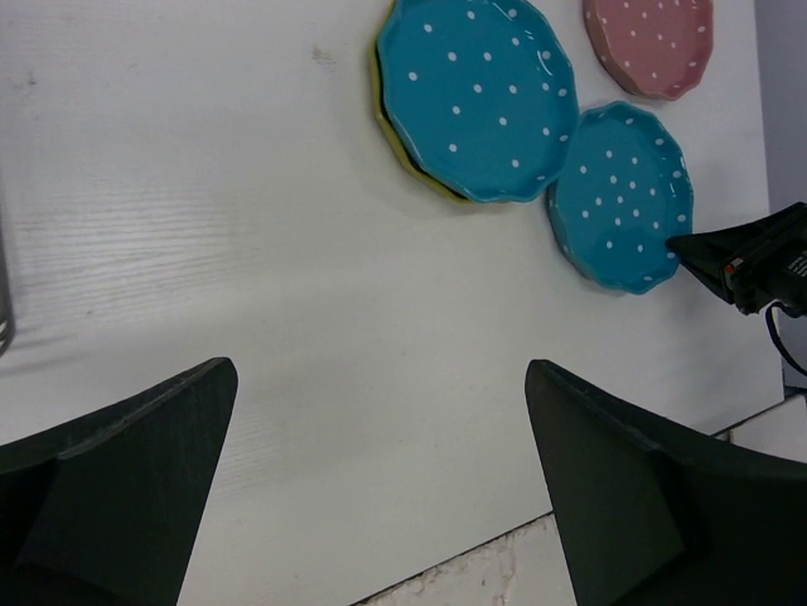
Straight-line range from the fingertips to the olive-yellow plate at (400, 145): 28 cm.
